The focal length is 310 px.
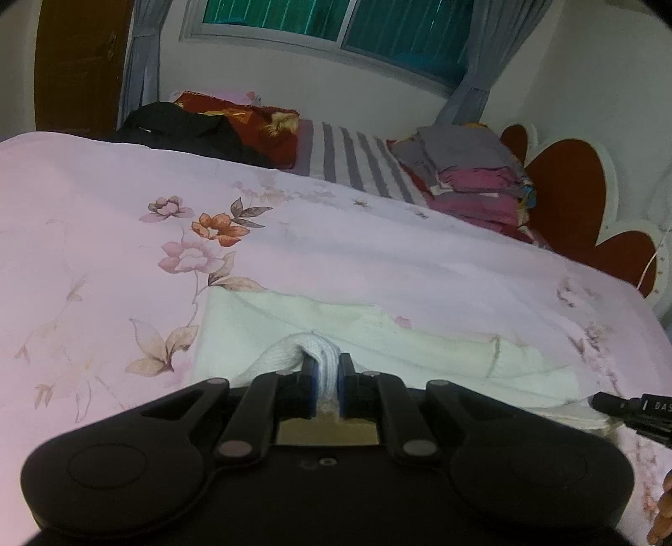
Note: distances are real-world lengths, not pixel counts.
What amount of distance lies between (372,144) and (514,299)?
4.569ft

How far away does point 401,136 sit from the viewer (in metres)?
1.706

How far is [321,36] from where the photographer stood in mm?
1323

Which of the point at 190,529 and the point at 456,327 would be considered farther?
the point at 456,327

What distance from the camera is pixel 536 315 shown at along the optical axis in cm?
36.9

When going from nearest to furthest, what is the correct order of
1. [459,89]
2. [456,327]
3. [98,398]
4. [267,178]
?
[98,398]
[456,327]
[267,178]
[459,89]

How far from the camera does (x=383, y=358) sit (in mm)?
247

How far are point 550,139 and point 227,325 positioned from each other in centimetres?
181.0

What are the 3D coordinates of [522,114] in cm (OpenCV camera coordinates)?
(123.1, -107.9, 149.1)

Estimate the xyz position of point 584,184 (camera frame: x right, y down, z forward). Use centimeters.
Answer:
(117.0, -45.5, 101.8)

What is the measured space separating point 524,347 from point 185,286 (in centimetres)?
35.8

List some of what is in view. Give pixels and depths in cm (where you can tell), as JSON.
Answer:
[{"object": "bed", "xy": [105, 201], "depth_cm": 27.0}, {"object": "window", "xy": [336, 21]}, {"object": "white cloth", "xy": [420, 348], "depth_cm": 26.8}]

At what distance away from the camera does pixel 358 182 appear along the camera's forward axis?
1137mm

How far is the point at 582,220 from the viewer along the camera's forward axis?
103.9cm

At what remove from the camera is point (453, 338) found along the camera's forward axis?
29.0 centimetres

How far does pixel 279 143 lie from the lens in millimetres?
981

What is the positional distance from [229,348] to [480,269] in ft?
1.111

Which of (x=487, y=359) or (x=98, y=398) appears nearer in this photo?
(x=98, y=398)
